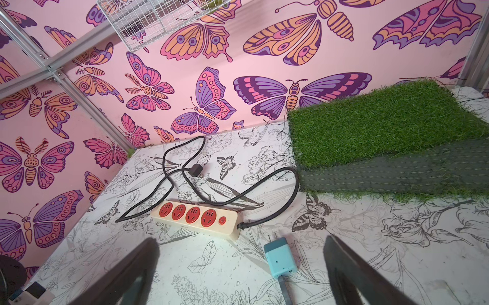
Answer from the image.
closer to gripper tips (the teal adapter at [280, 260], the power strip at [197, 218]) ... the teal adapter
